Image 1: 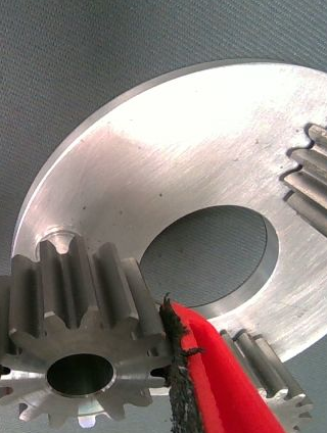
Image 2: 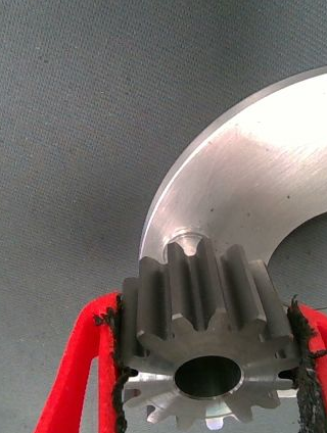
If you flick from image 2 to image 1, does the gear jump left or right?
Left.
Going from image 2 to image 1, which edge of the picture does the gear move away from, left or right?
Right.
